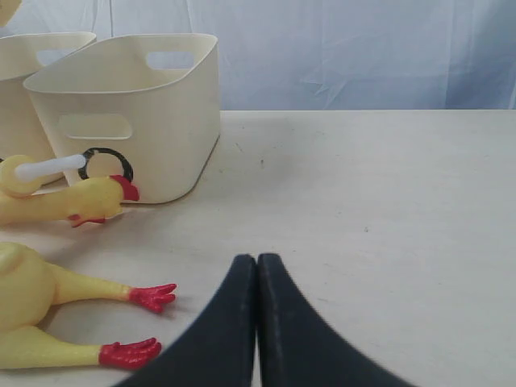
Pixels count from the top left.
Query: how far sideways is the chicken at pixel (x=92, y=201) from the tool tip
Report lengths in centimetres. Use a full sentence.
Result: Centering the tool tip on the chicken at pixel (x=92, y=201) calls for a sideways translation of 16 cm to the left.
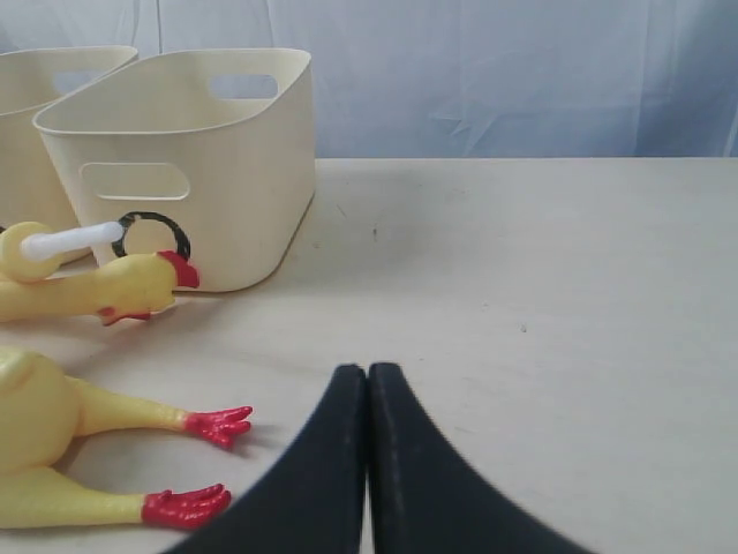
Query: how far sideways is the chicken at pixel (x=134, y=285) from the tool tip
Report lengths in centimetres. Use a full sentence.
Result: Centering the tool tip on the chicken at pixel (x=134, y=285) calls for a sideways translation of 16 cm to the left.
